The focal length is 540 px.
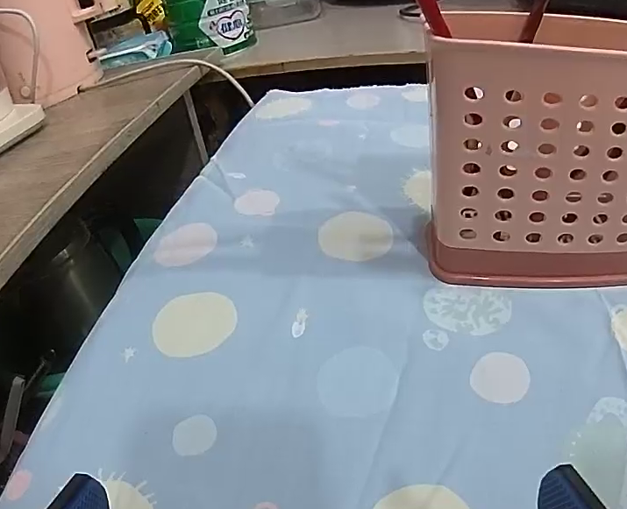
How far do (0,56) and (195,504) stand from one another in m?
0.63

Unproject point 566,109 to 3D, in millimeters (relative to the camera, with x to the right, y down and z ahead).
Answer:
(119, -72, 231)

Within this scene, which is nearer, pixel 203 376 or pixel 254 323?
pixel 203 376

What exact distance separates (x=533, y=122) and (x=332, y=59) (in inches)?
18.24

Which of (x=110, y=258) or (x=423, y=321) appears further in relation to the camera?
(x=110, y=258)

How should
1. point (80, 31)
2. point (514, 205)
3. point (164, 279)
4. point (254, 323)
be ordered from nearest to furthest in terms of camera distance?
point (514, 205) → point (254, 323) → point (164, 279) → point (80, 31)

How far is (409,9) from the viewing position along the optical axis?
0.82m

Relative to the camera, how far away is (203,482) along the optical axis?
226 millimetres

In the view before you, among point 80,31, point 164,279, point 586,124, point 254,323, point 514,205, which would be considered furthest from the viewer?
point 80,31

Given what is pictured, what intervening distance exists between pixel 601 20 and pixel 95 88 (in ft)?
1.99

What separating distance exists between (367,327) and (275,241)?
0.10 metres

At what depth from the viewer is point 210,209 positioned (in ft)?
1.33

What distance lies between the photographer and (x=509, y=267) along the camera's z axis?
29.7 centimetres

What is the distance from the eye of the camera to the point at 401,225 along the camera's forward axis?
35.5cm

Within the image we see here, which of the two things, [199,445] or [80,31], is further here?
[80,31]

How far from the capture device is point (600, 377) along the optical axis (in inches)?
9.38

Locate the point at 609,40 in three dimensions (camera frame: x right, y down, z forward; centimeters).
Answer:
(16.8, -12.8, 26.0)

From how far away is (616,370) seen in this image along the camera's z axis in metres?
0.24

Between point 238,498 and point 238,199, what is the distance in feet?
0.80

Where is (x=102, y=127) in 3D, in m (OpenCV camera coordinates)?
(-0.214, -0.134, 0.512)

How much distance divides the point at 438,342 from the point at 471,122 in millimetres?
114

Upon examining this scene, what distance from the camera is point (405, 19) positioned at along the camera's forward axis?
0.77 meters

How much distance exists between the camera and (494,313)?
11.19 inches
